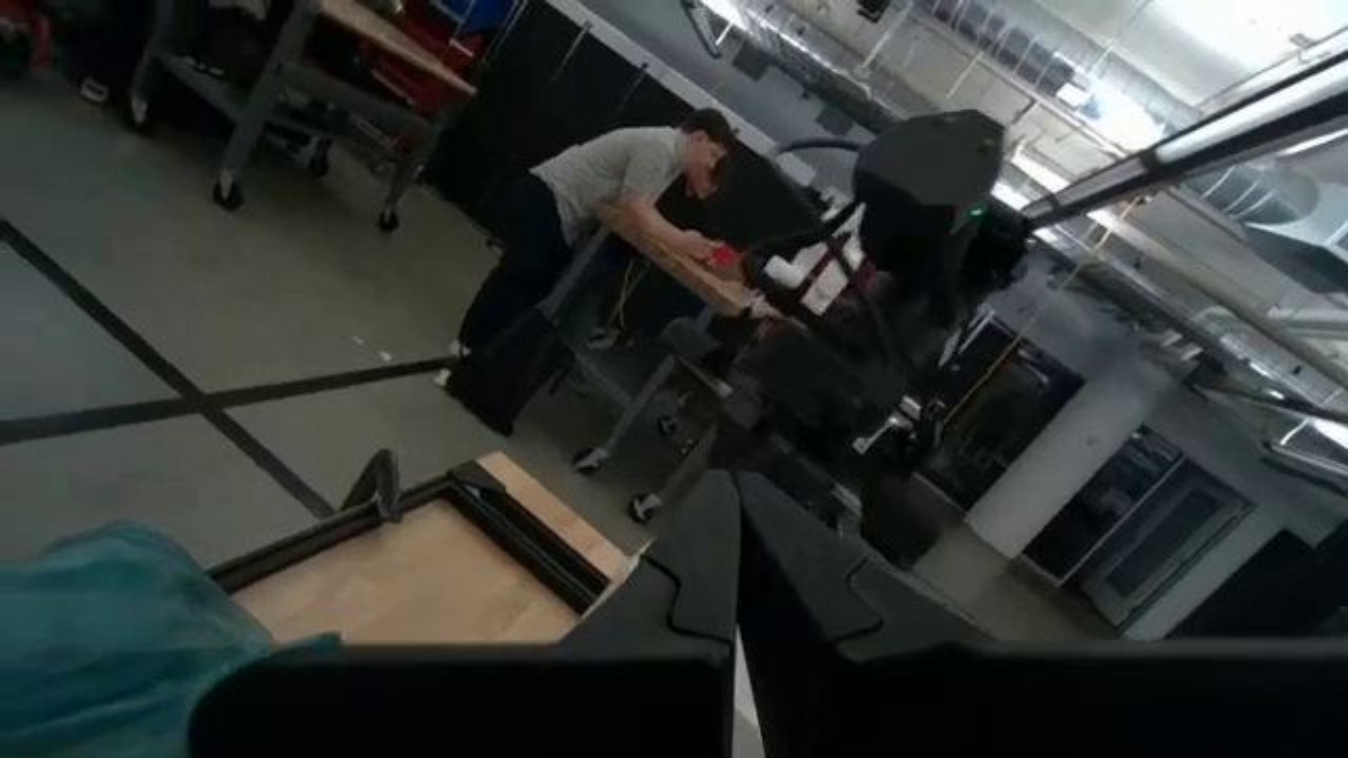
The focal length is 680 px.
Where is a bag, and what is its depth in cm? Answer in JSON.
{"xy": [498, 377], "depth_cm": 278.1}
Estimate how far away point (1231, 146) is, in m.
2.127
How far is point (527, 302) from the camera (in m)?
3.003
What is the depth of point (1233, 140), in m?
2.092
